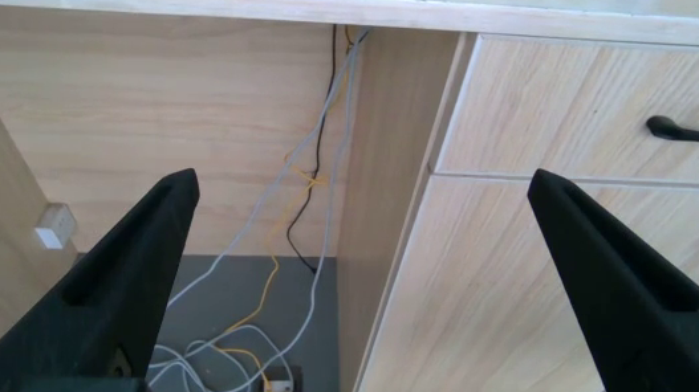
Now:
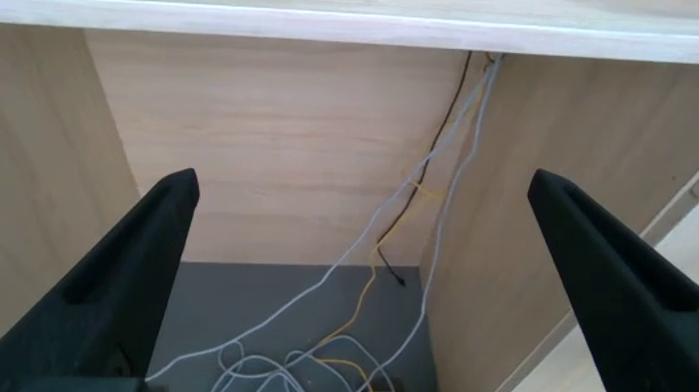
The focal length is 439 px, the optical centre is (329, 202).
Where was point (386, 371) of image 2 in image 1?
[286, 360]
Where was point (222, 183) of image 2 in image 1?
[118, 171]
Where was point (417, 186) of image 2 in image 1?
[310, 174]
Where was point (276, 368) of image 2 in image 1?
[175, 358]
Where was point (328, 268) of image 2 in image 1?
[242, 258]
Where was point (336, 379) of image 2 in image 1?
[235, 368]
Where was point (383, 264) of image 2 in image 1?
[294, 254]
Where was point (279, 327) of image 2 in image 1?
[184, 316]
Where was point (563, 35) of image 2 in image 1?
out of view
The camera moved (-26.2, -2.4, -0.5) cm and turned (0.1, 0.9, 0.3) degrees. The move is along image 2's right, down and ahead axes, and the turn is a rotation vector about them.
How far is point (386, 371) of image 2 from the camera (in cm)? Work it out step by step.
In image 1: (286, 360)
Lens distortion: small
With the camera's turn undone = (286, 360) rotated by (-0.1, -0.9, -0.3) degrees = (280, 361)
Parallax in x = 280 − 386 = -106 px
Pixels from centre = 280 − 329 = -49 px
Depth = (focal length × move right − pixels from centre × move ahead) / parallax = (439 × (-26.2) − (-49) × (-0.5)) / (-106) = (-11501.8 − 24.5) / (-106) = -11526.3 / (-106) = 108.7 cm
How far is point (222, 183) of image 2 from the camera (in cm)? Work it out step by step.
In image 1: (118, 171)
Lens distortion: small
With the camera's turn undone = (118, 171) rotated by (-0.1, -0.9, -0.3) degrees = (109, 173)
Parallax in x = 109 − 222 = -113 px
Pixels from centre = 109 − 329 = -220 px
Depth = (focal length × move right − pixels from centre × move ahead) / parallax = (439 × (-26.2) − (-220) × (-0.5)) / (-113) = (-11501.8 − 110) / (-113) = -11611.8 / (-113) = 102.8 cm
